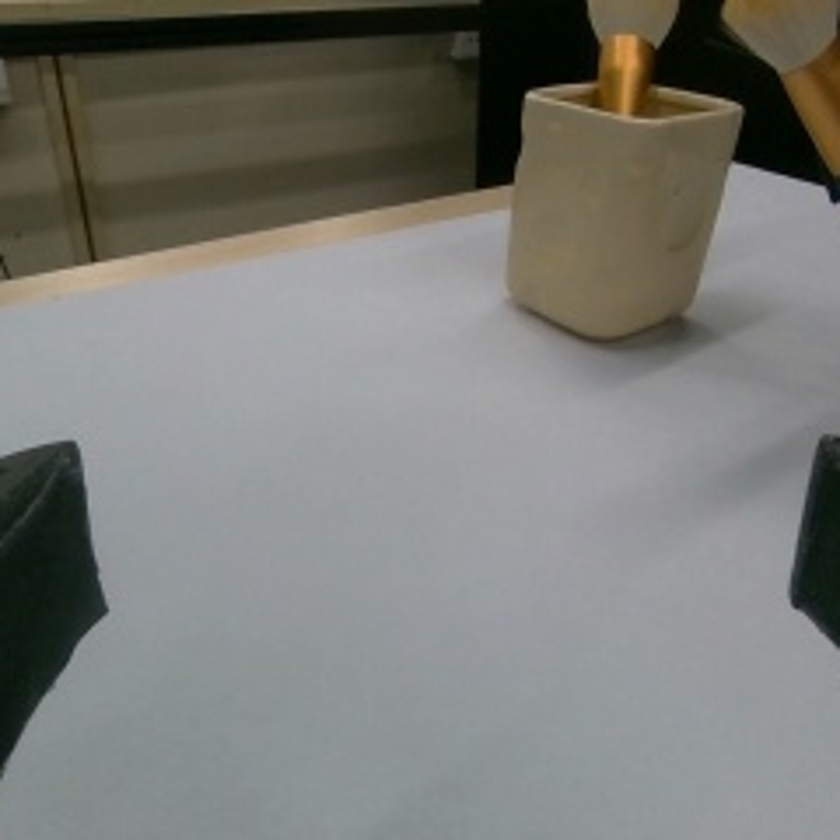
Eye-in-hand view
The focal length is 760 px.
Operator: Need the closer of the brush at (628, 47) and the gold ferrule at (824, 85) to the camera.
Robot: The gold ferrule
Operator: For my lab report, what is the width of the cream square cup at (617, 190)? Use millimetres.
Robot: 97 mm
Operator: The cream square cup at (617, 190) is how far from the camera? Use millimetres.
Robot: 336 mm
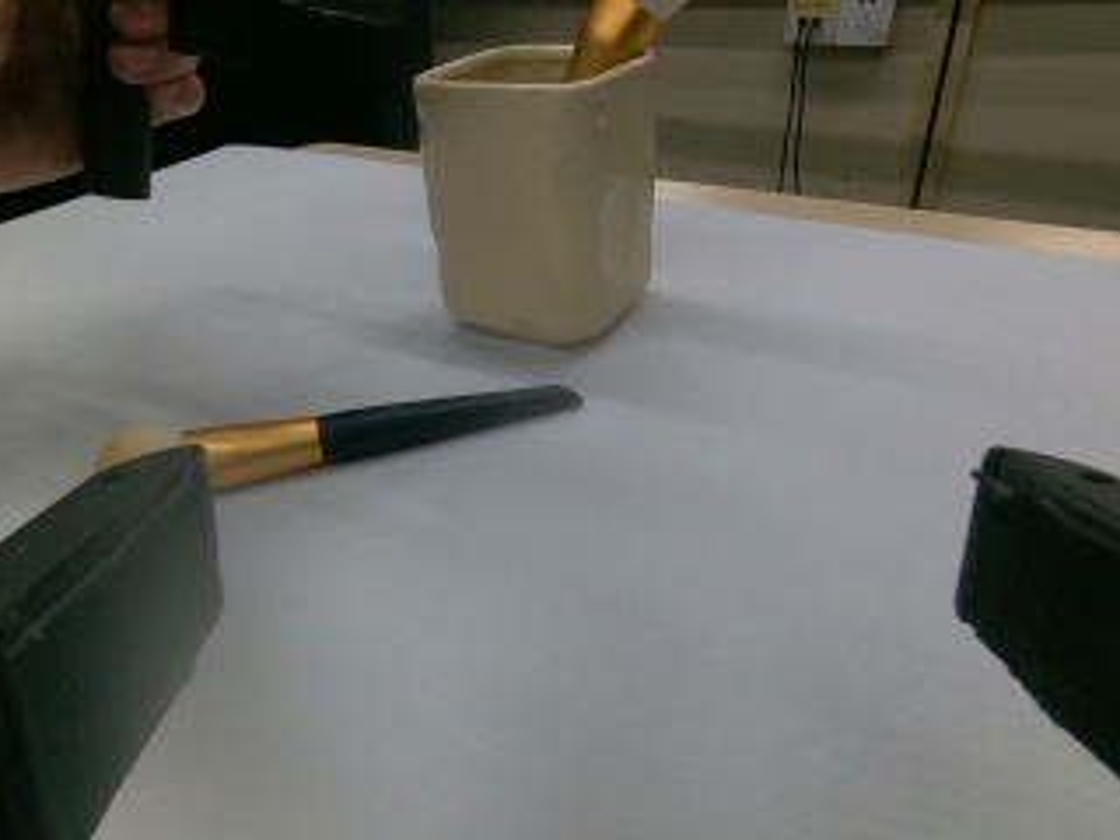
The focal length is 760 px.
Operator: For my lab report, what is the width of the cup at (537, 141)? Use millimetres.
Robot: 95 mm
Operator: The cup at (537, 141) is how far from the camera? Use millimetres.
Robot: 277 mm
